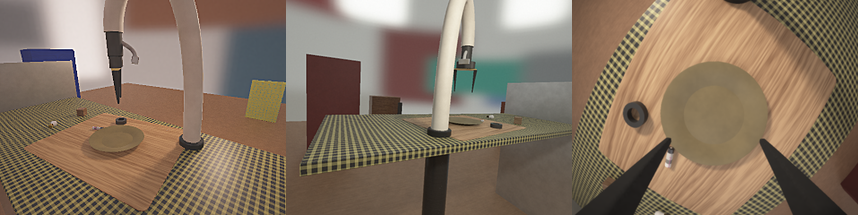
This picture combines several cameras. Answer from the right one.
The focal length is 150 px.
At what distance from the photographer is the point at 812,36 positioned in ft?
0.862

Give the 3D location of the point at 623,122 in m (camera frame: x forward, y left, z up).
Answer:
(0.301, 0.215, -0.037)

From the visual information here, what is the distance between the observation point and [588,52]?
1.009 metres

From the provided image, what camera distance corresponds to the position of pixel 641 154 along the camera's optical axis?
12.47 inches

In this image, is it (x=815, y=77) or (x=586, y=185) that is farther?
(x=586, y=185)

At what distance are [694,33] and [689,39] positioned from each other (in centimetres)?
1.6

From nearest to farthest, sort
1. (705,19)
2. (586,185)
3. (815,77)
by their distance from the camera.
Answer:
(705,19) → (815,77) → (586,185)

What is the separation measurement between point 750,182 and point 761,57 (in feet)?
0.956

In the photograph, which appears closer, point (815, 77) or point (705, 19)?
point (705, 19)

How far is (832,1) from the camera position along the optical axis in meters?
0.238

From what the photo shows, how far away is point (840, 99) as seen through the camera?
0.292 metres

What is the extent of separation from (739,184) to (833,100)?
31.8 centimetres

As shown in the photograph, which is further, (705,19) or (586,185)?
(586,185)

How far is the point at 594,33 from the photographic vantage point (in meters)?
0.974

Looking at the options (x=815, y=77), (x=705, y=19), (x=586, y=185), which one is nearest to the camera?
(x=705, y=19)

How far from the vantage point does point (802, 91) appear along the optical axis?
11.27 inches

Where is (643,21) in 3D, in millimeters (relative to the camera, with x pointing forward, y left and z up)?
(258, 154, 186)

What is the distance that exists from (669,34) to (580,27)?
1655 mm

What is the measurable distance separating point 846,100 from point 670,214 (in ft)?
1.985

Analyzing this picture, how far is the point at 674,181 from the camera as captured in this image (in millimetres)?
331

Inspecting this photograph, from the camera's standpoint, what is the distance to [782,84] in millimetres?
284

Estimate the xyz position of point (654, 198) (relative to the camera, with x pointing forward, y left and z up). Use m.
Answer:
(0.350, 0.171, -0.267)

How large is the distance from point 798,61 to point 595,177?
2.209 ft
